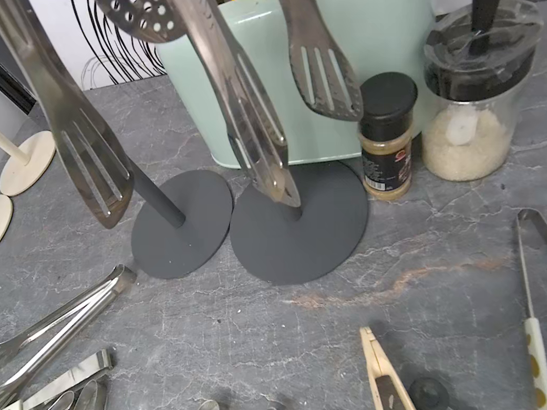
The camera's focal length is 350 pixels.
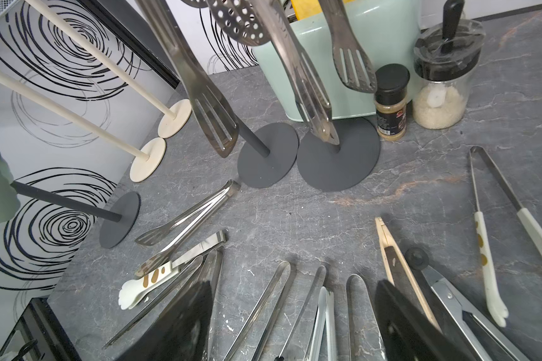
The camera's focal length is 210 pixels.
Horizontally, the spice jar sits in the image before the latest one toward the right.
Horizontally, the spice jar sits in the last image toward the right.
